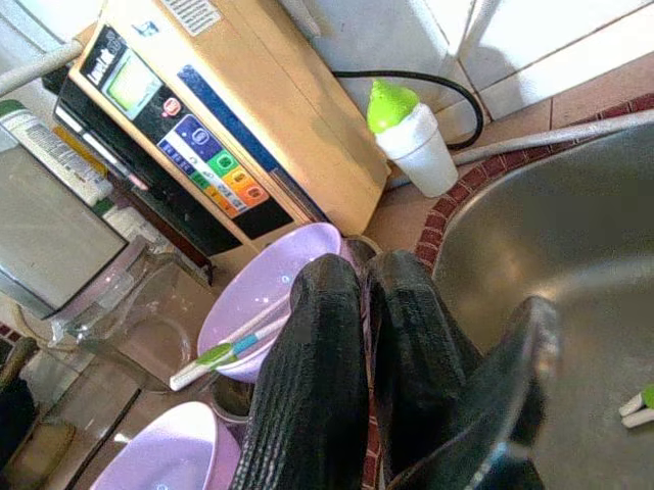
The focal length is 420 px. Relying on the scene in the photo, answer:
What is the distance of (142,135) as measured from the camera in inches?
14.91

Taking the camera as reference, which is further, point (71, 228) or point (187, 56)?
point (71, 228)

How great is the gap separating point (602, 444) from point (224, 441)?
26.6cm

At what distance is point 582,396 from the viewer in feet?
1.069

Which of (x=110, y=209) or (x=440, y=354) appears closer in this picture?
(x=440, y=354)

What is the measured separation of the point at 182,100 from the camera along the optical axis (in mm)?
333

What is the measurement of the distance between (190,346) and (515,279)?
1.046 feet

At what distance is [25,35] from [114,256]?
1.447ft

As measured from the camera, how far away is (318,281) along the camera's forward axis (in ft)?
0.258

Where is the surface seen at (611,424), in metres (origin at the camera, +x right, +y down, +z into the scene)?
(0.208, 0.134, 0.301)

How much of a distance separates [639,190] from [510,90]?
0.467 feet

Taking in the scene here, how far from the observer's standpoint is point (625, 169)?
0.307 meters

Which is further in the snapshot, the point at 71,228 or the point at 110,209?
the point at 110,209

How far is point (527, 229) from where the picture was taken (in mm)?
359

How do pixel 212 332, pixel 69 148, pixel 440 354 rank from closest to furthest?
pixel 440 354, pixel 212 332, pixel 69 148

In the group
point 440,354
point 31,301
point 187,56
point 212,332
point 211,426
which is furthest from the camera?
point 31,301

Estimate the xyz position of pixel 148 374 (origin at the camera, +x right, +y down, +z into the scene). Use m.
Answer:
(-0.179, 0.133, 0.412)

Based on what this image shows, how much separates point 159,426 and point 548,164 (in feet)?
1.144

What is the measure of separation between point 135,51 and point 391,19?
0.227m

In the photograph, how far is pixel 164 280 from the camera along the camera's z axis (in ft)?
1.358

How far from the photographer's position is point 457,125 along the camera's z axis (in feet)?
1.367

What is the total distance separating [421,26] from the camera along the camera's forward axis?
1.242ft

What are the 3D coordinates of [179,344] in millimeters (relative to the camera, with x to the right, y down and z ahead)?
(-148, 103, 412)
